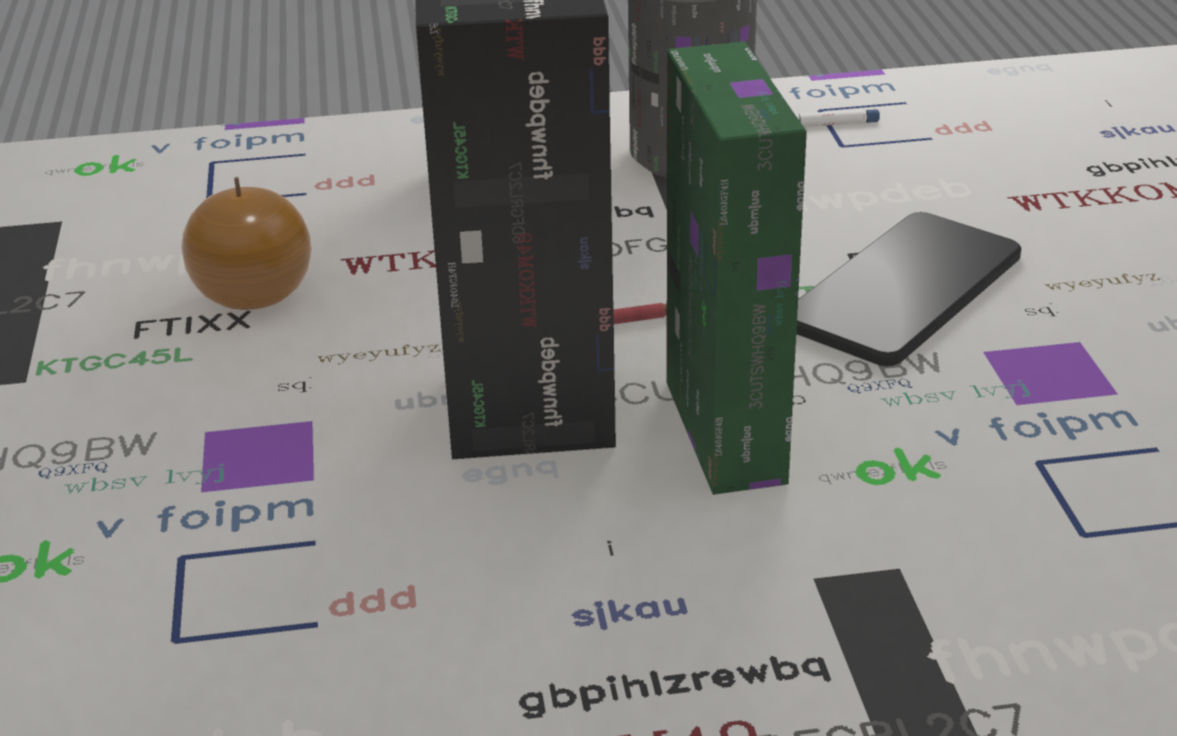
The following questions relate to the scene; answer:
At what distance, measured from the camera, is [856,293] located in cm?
87.8

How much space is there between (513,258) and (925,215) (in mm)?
312

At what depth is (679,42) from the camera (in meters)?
0.95

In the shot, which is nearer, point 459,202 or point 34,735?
point 34,735

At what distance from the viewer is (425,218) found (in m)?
0.97

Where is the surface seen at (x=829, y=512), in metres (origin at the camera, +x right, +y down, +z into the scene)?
(0.104, 0.063, 0.742)

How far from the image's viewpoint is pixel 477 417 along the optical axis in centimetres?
76.8

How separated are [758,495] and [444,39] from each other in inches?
9.49

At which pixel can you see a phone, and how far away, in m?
(904, 287), 0.882 m

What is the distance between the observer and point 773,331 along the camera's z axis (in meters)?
0.71

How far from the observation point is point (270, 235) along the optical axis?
0.86 metres

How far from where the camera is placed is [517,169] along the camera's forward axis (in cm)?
70.3

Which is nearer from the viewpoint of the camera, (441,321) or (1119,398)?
(441,321)

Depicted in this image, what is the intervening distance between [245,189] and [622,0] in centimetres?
260.6

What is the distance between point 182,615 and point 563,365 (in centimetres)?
19.4

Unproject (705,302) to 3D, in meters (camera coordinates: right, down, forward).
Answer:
(0.049, -0.028, 0.719)

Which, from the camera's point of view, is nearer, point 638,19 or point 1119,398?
point 1119,398

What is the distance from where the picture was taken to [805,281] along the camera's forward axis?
2.971ft
